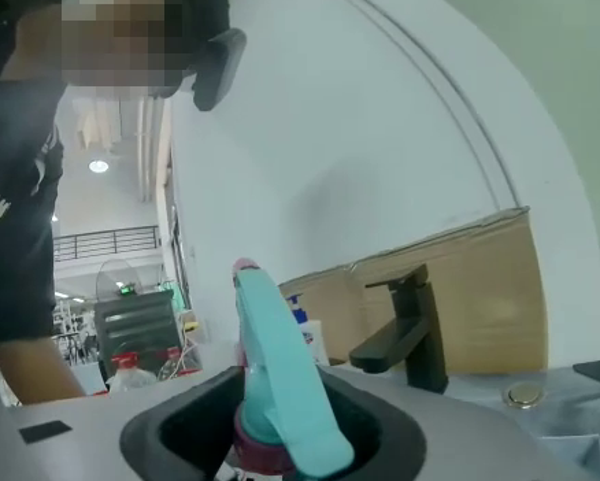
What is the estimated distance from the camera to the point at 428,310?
0.719ft

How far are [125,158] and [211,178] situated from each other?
16.558 ft

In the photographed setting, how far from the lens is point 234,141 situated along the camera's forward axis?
86.1cm

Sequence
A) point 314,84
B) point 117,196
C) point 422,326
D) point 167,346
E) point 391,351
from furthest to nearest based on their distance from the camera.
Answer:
point 117,196 → point 167,346 → point 314,84 → point 422,326 → point 391,351

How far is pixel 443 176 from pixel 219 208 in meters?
1.008

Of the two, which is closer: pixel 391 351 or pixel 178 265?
pixel 391 351

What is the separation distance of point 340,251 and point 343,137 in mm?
255

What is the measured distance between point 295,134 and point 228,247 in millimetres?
660

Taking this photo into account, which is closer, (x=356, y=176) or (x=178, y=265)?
(x=356, y=176)

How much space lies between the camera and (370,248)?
0.412 meters

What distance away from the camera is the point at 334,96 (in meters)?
0.445

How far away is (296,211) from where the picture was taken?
0.582m

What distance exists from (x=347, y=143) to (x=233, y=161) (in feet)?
2.020

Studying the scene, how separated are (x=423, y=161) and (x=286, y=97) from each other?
0.457 metres

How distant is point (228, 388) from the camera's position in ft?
0.241

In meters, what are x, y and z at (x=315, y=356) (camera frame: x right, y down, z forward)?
(0.032, 0.209, 0.337)

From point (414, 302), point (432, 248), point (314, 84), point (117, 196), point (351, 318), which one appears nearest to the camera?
point (414, 302)

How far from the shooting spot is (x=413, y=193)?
0.342m

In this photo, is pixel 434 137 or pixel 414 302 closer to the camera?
pixel 414 302

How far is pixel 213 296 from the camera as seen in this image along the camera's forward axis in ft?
4.308

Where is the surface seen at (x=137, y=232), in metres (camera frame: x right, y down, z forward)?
(-4.078, -0.300, 4.304)

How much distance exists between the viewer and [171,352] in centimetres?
88.3

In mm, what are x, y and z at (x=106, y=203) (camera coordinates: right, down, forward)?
(-4640, -1040, 3748)
